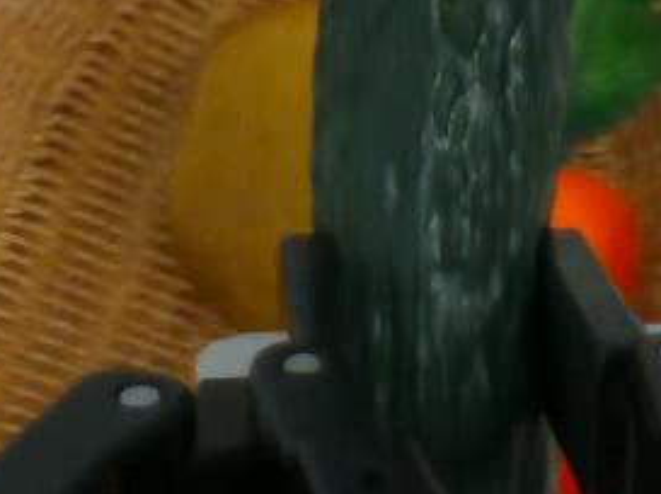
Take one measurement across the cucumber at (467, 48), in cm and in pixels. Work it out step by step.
Real size ≈ 3.1 cm
Edge pixels: (317, 40), (569, 54)
Size in pixels = sqrt((569 - 317)^2 + (54 - 40)^2) = 252 px
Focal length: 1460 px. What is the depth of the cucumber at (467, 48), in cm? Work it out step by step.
Distance from the camera = focal length * real size / size in pixels = 1460 * 3.1 / 252 = 18.0 cm
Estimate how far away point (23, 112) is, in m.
0.450
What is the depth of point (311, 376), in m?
0.142
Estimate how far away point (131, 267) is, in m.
0.440
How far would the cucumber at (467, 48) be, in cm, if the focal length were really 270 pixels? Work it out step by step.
Distance from the camera = focal length * real size / size in pixels = 270 * 3.1 / 252 = 3.3 cm
